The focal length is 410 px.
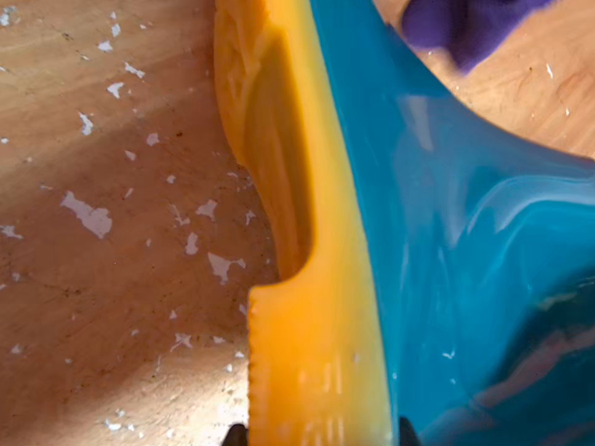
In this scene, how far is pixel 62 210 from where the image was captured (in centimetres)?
15.5

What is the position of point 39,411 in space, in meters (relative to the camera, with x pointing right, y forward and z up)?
(-0.087, 0.146, -0.059)

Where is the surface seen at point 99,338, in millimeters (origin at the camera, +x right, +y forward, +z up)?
(-72, 156, -39)

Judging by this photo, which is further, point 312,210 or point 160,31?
point 160,31

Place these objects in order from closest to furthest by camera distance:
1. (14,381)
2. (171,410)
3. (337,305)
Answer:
(337,305) → (14,381) → (171,410)

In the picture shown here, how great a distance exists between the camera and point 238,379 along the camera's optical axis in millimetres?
177

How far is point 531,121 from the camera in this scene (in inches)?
11.55

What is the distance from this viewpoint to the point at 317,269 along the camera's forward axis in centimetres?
8.8

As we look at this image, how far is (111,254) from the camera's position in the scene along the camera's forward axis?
161 mm

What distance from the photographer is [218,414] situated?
172 millimetres

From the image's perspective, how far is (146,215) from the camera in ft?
0.55

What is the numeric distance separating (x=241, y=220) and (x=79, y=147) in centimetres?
6.8

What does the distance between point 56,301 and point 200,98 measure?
0.306 feet

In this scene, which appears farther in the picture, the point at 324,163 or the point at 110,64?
the point at 110,64

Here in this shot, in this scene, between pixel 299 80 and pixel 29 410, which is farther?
pixel 29 410

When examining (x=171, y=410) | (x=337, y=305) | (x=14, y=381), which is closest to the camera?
(x=337, y=305)

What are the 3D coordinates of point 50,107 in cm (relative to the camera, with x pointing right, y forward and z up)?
(-9.1, 15.6, 4.0)

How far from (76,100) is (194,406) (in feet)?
0.39

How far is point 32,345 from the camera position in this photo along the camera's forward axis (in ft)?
0.48

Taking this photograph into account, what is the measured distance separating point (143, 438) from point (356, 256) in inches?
4.70

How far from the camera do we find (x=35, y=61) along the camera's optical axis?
15.5 centimetres
